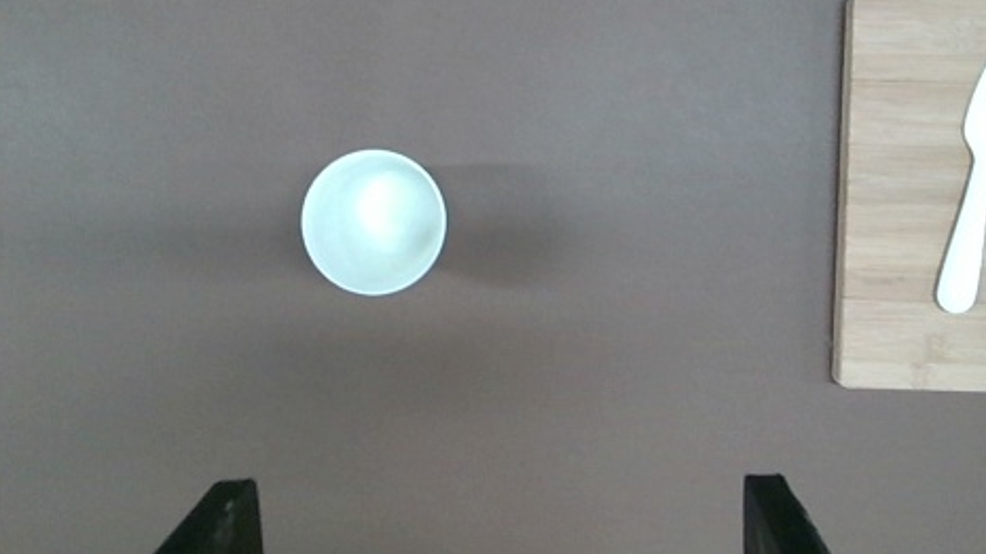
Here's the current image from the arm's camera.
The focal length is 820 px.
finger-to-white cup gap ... 14 inches
